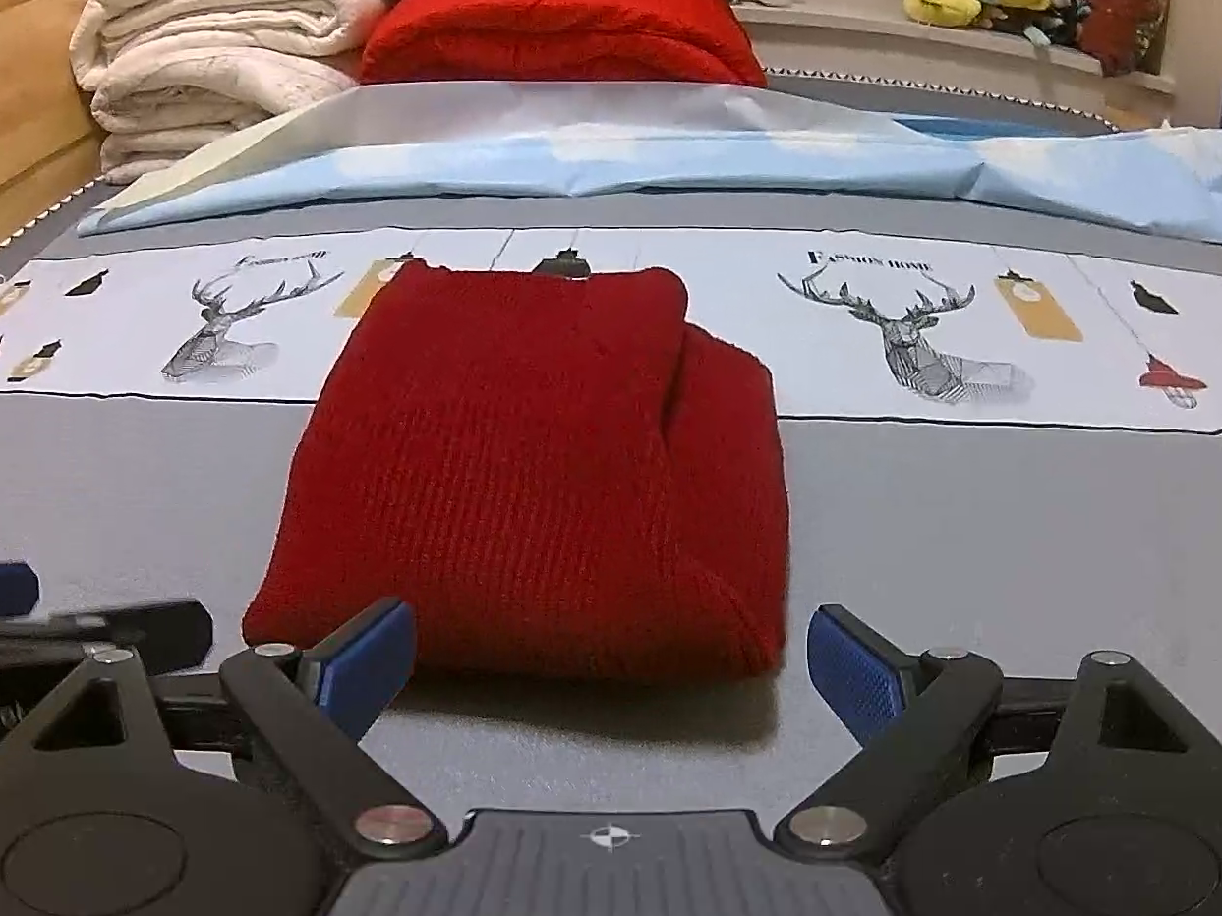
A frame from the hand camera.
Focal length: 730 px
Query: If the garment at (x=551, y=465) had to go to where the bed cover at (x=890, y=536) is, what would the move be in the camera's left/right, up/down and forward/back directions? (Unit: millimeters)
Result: right by 194; down by 46; forward by 74
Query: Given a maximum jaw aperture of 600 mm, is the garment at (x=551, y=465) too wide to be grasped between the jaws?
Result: no
